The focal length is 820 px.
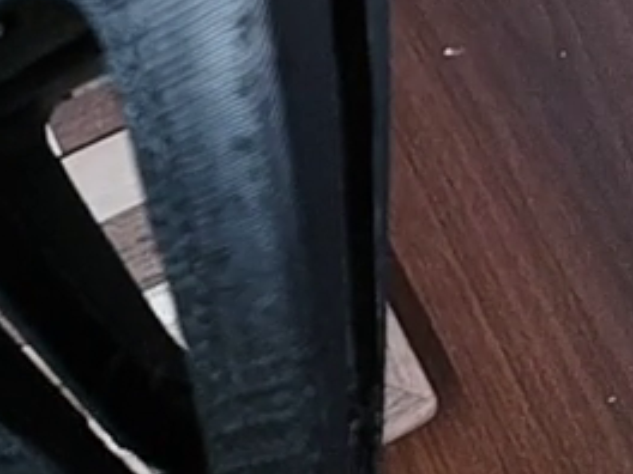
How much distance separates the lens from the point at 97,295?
0.281ft

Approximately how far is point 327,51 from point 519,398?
282 millimetres

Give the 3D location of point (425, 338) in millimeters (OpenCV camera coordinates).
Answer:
(42, 39, 313)

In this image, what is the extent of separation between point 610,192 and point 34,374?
0.31 meters

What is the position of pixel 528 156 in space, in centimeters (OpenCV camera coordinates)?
(8.9, -3.3, 33.4)

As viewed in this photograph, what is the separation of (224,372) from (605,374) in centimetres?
29.3

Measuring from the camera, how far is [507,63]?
1.122ft

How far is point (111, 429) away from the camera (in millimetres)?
86

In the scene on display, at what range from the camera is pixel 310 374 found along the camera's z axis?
0.06 meters

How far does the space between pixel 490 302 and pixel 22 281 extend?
0.26 m

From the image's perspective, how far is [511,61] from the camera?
0.34 meters

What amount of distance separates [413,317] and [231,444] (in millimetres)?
259

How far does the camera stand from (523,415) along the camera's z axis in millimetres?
310

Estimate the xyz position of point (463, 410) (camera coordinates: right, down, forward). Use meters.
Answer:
(0.058, 0.067, 0.308)

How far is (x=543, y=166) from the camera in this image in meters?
0.33

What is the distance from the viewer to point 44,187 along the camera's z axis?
0.09 metres

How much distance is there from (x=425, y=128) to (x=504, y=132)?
0.03 m

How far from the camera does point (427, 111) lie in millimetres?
333
